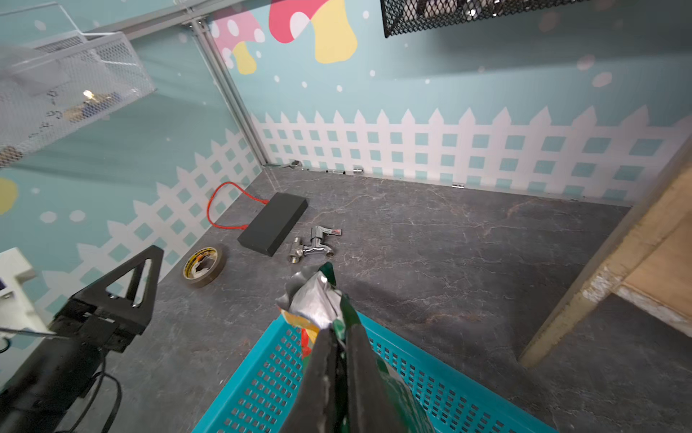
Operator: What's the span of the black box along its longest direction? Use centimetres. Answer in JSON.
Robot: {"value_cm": 16.4}
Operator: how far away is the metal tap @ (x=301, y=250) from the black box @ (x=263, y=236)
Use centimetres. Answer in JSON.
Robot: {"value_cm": 10.9}
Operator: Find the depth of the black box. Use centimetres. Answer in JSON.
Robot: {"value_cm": 55.9}
